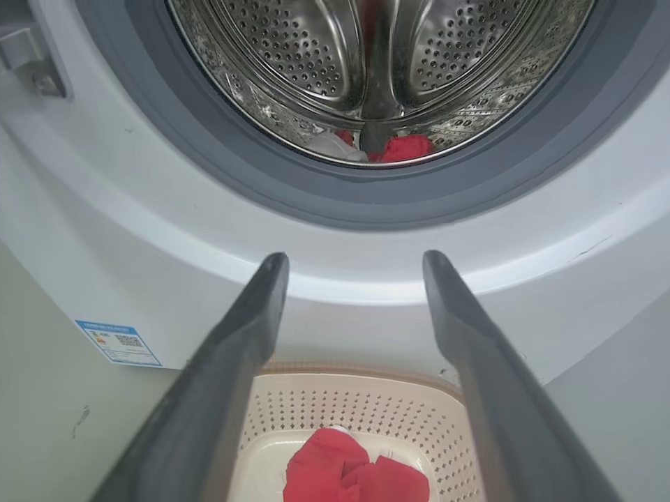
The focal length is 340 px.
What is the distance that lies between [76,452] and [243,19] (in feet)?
2.13

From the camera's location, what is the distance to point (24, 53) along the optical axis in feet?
0.66

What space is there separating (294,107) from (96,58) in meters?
0.41

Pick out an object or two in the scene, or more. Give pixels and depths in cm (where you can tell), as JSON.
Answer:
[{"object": "steel drum", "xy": [378, 147]}, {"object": "plain red garment", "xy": [351, 473], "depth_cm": 37.6}, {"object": "machine", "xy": [349, 261], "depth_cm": 32.2}]

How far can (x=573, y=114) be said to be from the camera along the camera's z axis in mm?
207

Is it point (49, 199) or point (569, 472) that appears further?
point (49, 199)

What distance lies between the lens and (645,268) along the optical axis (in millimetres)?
269

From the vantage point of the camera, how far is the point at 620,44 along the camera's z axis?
178 mm

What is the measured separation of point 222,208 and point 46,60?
0.14 meters

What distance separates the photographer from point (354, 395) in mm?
404

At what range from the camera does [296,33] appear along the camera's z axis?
0.54 metres

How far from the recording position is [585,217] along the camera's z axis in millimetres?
257

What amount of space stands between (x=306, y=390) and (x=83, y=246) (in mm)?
264

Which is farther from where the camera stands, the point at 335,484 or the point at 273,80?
the point at 273,80

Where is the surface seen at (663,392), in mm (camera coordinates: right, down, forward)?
(545, 238, 515)

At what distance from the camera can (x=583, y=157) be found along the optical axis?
0.732 feet

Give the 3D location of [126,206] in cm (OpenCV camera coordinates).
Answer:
(-16.8, -3.6, 28.6)

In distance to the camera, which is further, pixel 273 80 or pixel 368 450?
pixel 273 80
